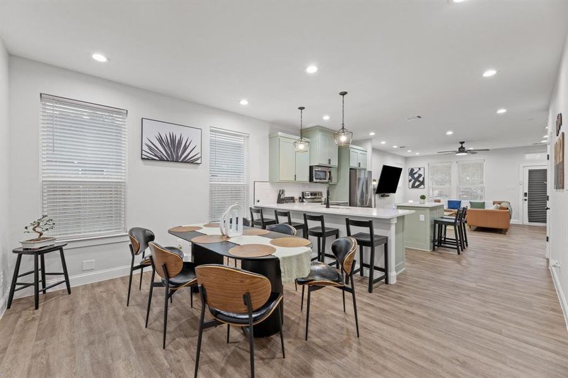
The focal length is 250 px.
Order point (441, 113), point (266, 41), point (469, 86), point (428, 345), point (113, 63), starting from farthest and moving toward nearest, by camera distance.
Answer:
point (441, 113) > point (469, 86) > point (113, 63) > point (266, 41) > point (428, 345)

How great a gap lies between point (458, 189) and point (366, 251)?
8.73 metres

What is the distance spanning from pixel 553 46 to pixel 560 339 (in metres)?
2.79

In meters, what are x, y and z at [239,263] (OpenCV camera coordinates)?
(-0.73, 1.22, 4.15)

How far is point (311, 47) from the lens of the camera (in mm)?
2619

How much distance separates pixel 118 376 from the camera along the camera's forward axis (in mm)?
1699

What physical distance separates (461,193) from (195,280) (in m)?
11.0

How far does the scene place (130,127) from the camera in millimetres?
3633

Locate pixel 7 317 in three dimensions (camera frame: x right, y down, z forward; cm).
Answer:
(-268, 124, 244)

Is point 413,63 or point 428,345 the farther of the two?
point 413,63

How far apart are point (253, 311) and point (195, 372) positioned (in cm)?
53

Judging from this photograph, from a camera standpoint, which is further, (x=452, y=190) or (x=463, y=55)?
(x=452, y=190)

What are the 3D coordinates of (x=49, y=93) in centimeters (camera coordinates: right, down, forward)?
(-281, -114, 302)

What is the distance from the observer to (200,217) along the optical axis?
4348mm

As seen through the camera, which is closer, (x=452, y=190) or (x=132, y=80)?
(x=132, y=80)

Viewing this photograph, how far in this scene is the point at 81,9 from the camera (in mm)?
2098

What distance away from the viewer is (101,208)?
3.41m

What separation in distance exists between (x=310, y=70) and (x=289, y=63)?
319mm

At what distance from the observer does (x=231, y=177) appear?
481cm

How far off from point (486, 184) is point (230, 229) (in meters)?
10.6

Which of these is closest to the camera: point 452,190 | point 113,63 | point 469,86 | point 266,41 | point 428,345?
point 428,345

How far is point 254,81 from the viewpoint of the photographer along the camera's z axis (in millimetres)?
3479

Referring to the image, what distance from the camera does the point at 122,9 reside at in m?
2.09
